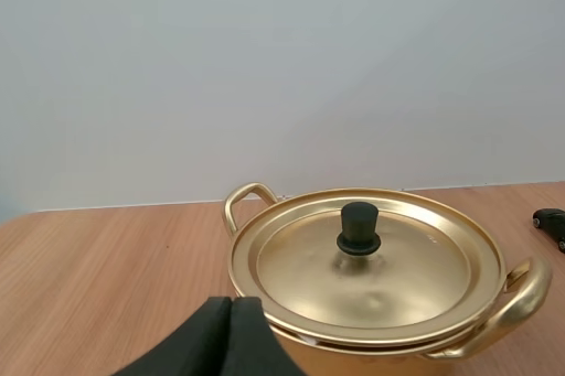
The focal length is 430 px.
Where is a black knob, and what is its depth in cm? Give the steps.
Position in the image: (359, 229)
Endpoints: (358, 202), (358, 255)
Size in the image = 255 − 202 = 53 px
Physical size ≈ 3.3 cm
Depth = focal length × physical size / size in the image = 430 × 3.3 / 53 = 26.8 cm
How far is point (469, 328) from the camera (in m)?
0.209
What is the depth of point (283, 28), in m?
0.415
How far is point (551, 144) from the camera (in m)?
0.471
